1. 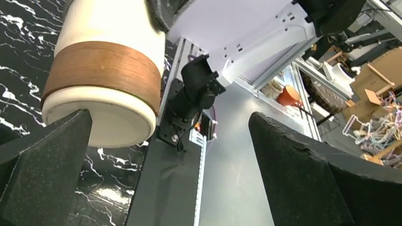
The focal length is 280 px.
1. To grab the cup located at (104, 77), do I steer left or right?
left
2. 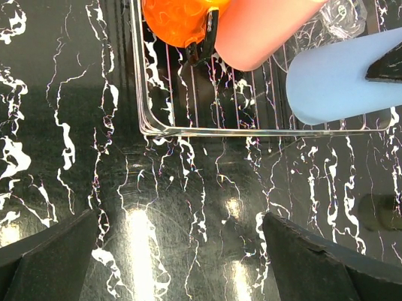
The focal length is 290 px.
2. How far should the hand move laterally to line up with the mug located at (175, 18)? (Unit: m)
left by 0.009
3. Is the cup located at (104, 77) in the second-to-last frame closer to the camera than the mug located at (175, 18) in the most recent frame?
yes
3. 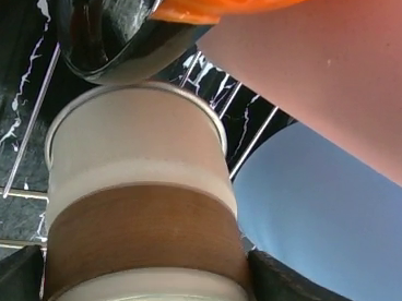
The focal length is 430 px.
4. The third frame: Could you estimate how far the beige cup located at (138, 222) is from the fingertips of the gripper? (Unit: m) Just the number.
0.035
